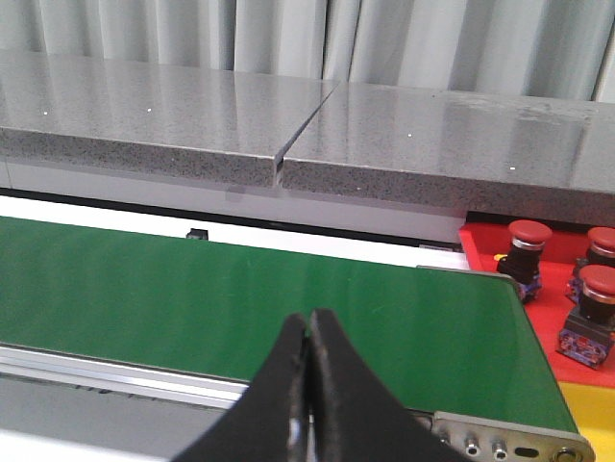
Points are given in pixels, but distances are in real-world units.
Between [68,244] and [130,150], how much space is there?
0.680 feet

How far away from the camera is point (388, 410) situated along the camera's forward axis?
72 millimetres

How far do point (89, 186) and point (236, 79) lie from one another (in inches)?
19.76

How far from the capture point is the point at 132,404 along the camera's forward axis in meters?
0.276

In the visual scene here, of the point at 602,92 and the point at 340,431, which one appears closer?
the point at 340,431

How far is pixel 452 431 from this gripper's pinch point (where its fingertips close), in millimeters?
167

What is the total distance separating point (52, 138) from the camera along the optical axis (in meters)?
0.575

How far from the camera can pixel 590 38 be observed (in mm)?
995

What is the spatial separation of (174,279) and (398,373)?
0.172 metres

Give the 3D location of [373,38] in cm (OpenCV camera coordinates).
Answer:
(15.3, -40.4, 105.8)

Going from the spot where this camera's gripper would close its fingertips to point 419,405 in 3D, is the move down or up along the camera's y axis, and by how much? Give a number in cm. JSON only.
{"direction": "down", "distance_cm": 6.7}

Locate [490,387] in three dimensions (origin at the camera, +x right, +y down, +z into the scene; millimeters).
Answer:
(106, 95, 271)

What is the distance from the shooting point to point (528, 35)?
3.312ft

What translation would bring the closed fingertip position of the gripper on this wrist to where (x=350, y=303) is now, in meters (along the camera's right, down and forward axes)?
(0.029, 0.027, 0.217)

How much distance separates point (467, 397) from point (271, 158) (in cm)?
34.2

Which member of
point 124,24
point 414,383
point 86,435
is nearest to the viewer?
point 414,383

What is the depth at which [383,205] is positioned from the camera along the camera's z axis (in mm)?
552

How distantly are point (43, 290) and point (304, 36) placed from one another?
34.92 inches

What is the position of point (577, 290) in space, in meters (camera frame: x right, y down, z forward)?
(0.266, 0.068, 0.465)

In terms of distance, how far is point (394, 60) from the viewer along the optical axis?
1.111 meters

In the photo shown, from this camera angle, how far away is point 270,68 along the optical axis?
1142mm

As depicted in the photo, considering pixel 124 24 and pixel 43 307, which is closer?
pixel 43 307

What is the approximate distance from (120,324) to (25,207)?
39.3cm

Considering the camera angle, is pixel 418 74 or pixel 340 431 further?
pixel 418 74

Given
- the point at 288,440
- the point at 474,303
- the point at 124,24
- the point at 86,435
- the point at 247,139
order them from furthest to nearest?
the point at 124,24 > the point at 247,139 > the point at 474,303 > the point at 86,435 > the point at 288,440

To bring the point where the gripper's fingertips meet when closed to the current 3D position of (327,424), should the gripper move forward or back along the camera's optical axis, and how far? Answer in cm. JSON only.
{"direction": "back", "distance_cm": 4.5}

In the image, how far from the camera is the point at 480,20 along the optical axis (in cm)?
103.4
